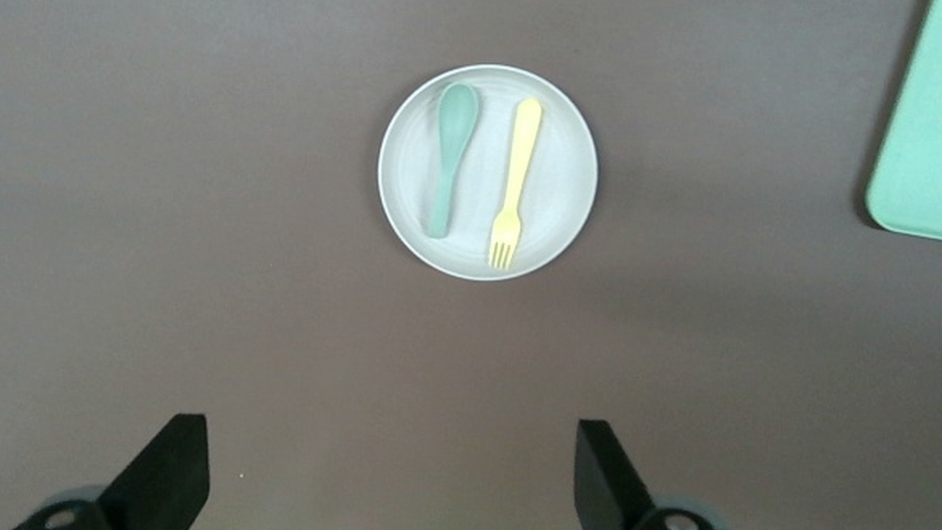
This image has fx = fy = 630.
What forward advance puts the fingertips level with the fork? A rough figure will do.
=> 17in
From the wrist camera, does the fork show up left or right of the gripper?
=> right
pointing at the spoon: required horizontal and vertical move
A rough figure will do.
=> right by 1in, then up by 5in
How much farther forward along the tool axis is the spoon than the fingertips? A rough figure will do.
=> 17in
